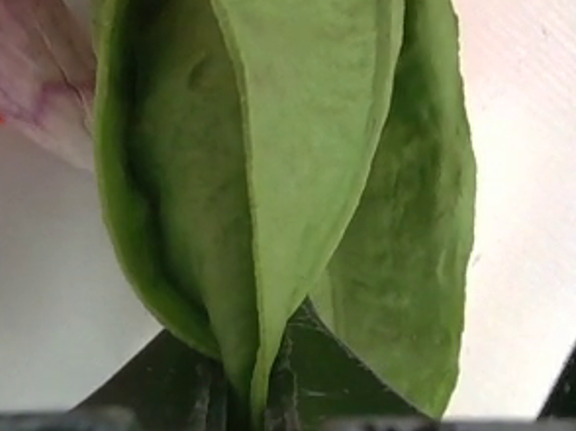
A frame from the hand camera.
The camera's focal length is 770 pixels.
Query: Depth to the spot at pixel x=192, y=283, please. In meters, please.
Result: 0.098 meters
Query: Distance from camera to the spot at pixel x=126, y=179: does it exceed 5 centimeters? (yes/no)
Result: Yes
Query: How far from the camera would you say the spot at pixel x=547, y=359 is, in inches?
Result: 9.0 inches
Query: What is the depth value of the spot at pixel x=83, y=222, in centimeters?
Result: 18.7 centimeters
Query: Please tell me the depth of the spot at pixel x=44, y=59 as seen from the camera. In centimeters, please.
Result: 16.3 centimeters
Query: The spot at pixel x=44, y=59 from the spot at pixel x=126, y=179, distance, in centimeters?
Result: 7.4 centimeters
